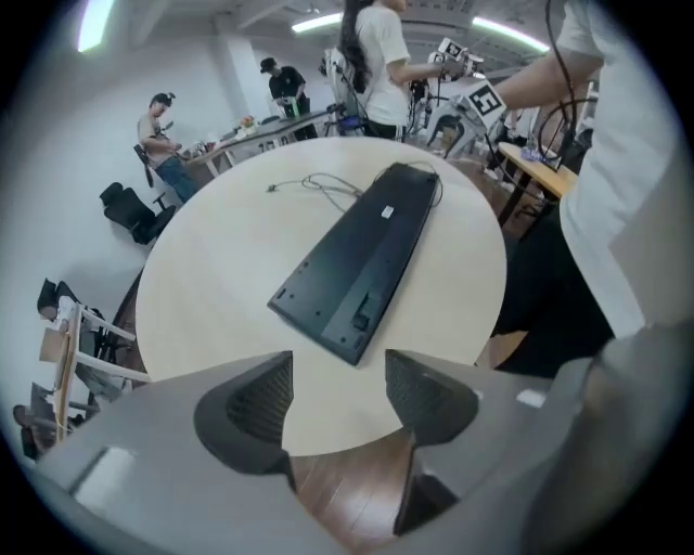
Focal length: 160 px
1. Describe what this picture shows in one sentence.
A gripper points toward a round, pale table with a black keyboard lying upside down on it, in a room where several people stand or work in the background.
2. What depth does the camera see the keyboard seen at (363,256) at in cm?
about 22.1 centimeters
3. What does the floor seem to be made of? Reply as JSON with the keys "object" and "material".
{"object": "floor", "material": "wood"}
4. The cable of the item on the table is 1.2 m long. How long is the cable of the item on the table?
The cable is 1.2 m long.
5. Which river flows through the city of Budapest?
The Danube flows through Budapest.
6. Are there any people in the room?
Yes, there are several people in the room.
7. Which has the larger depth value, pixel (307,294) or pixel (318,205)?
pixel (318,205)
